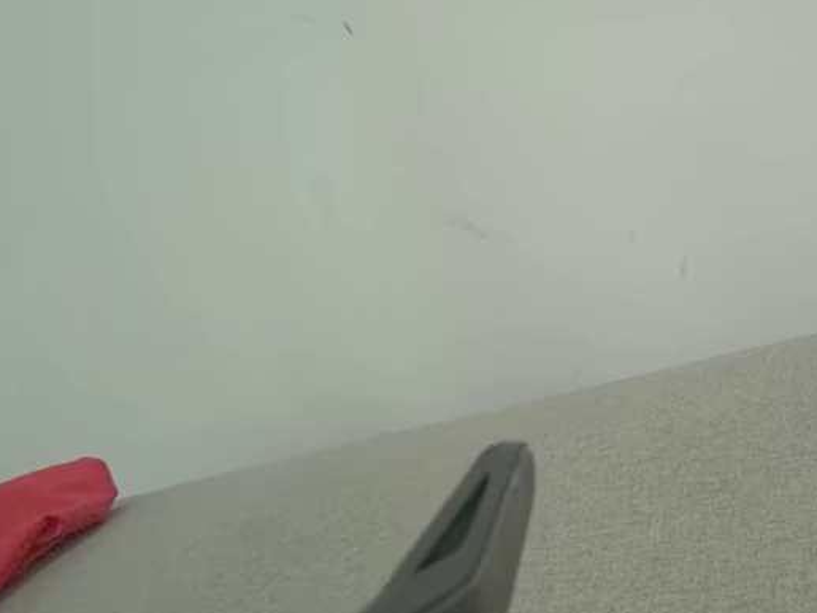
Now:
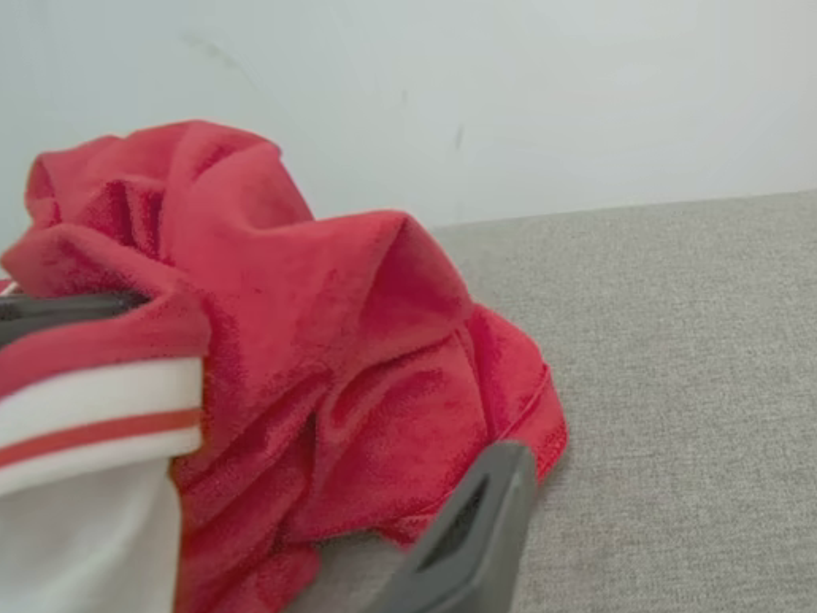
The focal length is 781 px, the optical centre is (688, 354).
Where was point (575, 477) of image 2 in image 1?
out of view
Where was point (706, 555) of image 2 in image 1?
out of view
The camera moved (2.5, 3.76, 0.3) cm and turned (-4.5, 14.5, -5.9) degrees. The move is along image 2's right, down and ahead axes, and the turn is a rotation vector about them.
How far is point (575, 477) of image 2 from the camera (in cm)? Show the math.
In image 1: out of view, so can't triangulate
Depth ≈ 22.5 cm
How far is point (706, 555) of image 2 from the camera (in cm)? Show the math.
In image 1: out of view, so can't triangulate
Depth ≈ 20.1 cm
